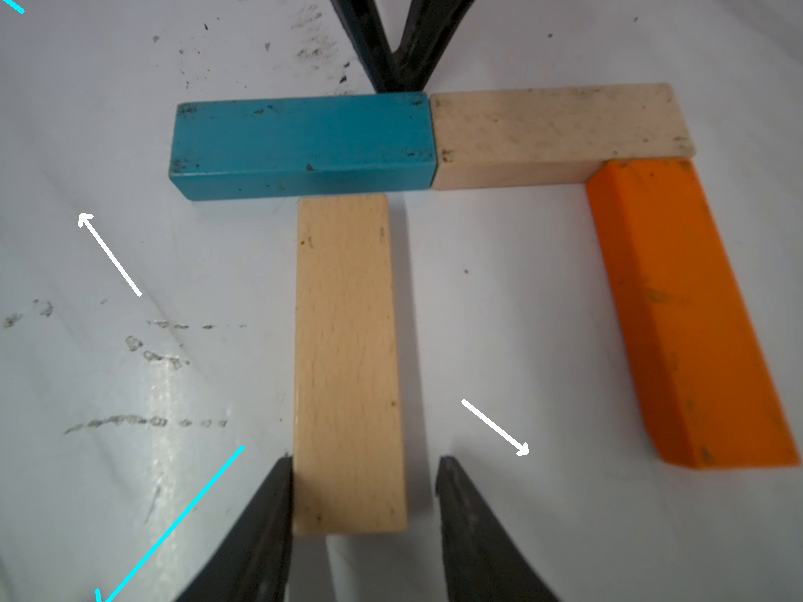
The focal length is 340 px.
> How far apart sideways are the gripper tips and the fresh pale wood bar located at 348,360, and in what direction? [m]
0.005 to the left
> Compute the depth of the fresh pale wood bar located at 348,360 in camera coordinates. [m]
0.095
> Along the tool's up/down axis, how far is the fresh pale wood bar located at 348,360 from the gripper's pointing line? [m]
0.028 up
